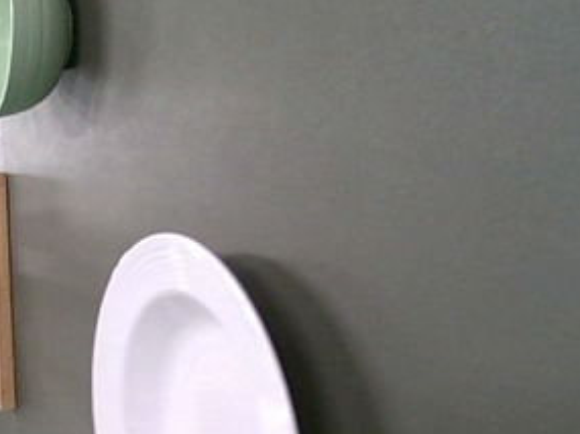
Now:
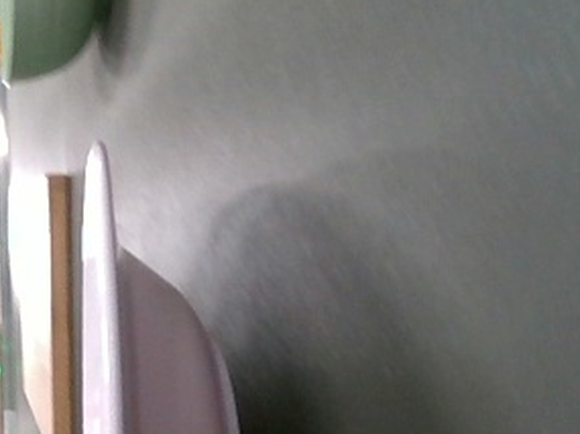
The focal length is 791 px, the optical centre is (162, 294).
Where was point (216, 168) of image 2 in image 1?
[205, 220]
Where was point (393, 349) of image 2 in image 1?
[340, 341]
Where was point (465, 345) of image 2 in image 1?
[379, 342]
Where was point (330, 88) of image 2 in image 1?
[301, 204]
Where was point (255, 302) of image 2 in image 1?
hidden
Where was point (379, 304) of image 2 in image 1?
[332, 319]
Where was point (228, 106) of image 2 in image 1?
[217, 186]
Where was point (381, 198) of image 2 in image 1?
[334, 268]
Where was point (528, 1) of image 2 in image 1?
[410, 205]
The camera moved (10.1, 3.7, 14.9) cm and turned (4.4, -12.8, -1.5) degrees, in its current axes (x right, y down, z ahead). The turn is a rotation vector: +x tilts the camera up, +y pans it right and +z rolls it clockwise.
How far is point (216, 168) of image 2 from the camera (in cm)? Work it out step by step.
Match in image 1: (205, 220)
Lens distortion: small
Corrected for the turn = (205, 220) rotated by (-4.4, 12.8, 1.5) degrees = (388, 283)
Disparity in x = 388 - 216 = 172 px
Pixels from centre = 388 - 162 = 226 px
Depth = (focal length * move right - pixels from centre * move ahead) / disparity = (791 * 10.1 - 226 * 14.9) / 172 = (7989.1 - 3367.4) / 172 = 4621.7 / 172 = 26.9 cm
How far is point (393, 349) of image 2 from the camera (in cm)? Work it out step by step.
Match in image 1: (340, 341)
Lens distortion: small
Corrected for the turn = (340, 341) rotated by (-4.4, 12.8, 1.5) degrees = (539, 416)
Disparity in x = 539 - 393 = 146 px
Pixels from centre = 539 - 162 = 377 px
Depth = (focal length * move right - pixels from centre * move ahead) / disparity = (791 * 10.1 - 377 * 14.9) / 146 = (7989.1 - 5617.3) / 146 = 2371.8 / 146 = 16.2 cm
